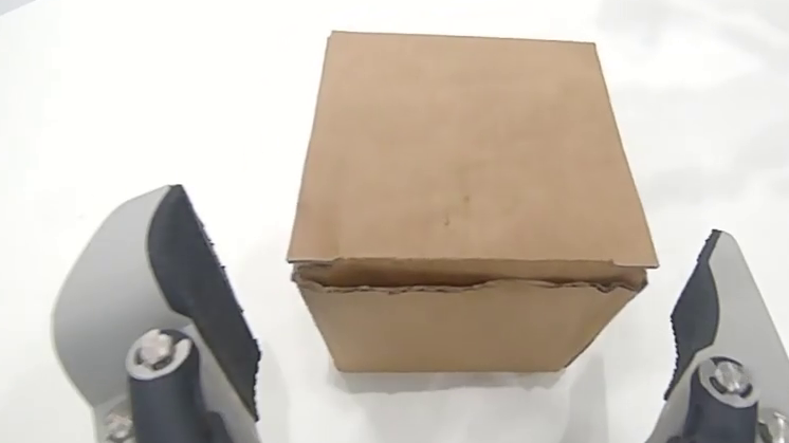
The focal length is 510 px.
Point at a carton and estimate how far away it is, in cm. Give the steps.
Pixel: (472, 225)
Opposite edges: (298, 200), (642, 213)
Size in the image = √((642 - 298)² + (213 - 200)²) = 344 px
Actual size ≈ 8.1 cm
Depth = focal length × actual size / size in the image = 510 × 8.1 / 344 = 12.0 cm
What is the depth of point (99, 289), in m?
0.080
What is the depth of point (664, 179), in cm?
23.4
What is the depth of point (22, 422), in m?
0.166
